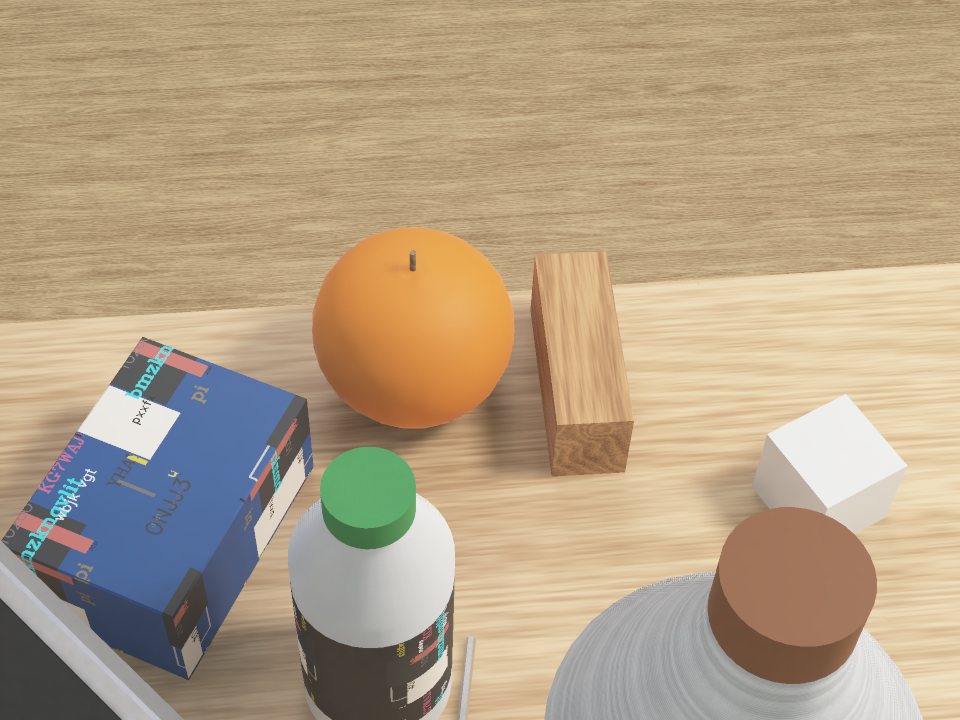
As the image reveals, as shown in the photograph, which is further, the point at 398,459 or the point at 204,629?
the point at 204,629

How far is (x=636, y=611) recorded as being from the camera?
1.248ft

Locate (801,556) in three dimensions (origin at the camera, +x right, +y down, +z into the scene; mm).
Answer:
(61, 38, 325)

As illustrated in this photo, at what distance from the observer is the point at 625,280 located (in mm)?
1841

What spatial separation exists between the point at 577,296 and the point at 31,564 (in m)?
0.24

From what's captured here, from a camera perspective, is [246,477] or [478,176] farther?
[478,176]

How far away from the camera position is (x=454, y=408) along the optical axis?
67.8 centimetres

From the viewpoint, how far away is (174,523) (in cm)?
62.6

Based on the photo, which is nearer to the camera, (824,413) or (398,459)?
(398,459)

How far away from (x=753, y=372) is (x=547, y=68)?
134.0cm

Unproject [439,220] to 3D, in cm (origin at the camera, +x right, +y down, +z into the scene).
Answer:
(-4.5, -15.4, 188.4)

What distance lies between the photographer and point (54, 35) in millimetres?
2039

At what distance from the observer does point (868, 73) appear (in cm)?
203.7

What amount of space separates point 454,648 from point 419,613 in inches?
4.08

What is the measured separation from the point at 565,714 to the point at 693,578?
42 millimetres

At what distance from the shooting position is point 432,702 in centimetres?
61.9

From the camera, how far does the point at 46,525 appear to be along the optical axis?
62.4 centimetres
